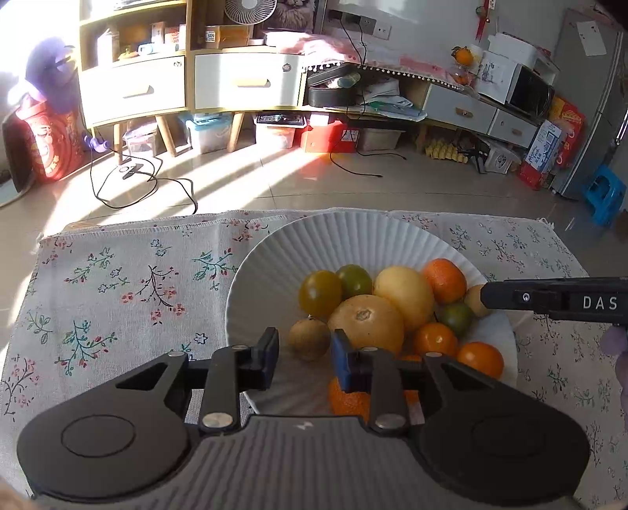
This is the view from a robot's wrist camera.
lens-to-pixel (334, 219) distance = 24.4 centimeters
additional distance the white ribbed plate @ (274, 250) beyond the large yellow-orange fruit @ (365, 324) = 4.1 centimeters
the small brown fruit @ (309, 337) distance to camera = 16.6 centimeters
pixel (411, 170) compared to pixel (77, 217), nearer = pixel (77, 217)
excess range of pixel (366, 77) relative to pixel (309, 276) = 75.8 centimeters
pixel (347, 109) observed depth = 97.6 centimeters
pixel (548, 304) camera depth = 11.0 centimeters
